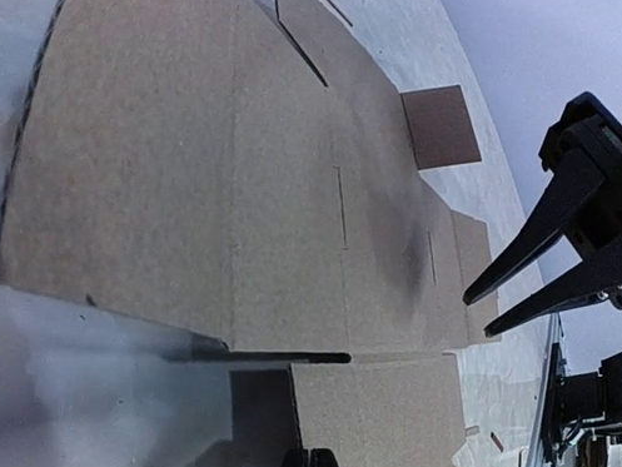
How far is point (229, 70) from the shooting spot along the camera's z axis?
148 millimetres

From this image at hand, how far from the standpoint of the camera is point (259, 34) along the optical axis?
17.0 centimetres

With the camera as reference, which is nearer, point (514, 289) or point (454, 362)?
point (454, 362)

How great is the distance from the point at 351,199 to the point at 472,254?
153 mm

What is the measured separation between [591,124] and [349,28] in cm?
15.3

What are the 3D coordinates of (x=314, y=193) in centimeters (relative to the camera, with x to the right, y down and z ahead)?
(0.1, -1.5, 16.7)

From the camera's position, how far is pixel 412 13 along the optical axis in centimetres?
38.8

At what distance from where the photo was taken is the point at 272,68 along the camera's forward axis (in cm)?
17.0

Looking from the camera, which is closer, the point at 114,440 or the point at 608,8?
the point at 114,440

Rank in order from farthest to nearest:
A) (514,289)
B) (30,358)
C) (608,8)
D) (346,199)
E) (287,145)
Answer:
1. (608,8)
2. (514,289)
3. (346,199)
4. (287,145)
5. (30,358)

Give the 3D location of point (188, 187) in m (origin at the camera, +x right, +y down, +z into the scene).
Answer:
(-0.034, -0.013, 0.119)

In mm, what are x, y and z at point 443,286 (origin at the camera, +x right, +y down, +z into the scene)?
(77, 30, 247)

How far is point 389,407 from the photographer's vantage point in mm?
163

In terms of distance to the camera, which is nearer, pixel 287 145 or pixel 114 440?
pixel 114 440

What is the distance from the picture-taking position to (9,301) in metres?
0.078

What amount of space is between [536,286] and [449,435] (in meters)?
0.394

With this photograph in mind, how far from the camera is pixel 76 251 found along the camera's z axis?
0.089 metres

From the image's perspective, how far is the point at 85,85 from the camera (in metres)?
0.100

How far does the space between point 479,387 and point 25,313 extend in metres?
0.286

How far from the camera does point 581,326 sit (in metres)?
0.676

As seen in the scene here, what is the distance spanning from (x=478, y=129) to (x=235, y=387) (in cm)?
43.8

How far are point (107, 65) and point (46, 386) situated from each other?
0.275 feet

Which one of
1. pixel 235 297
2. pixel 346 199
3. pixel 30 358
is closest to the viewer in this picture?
pixel 30 358
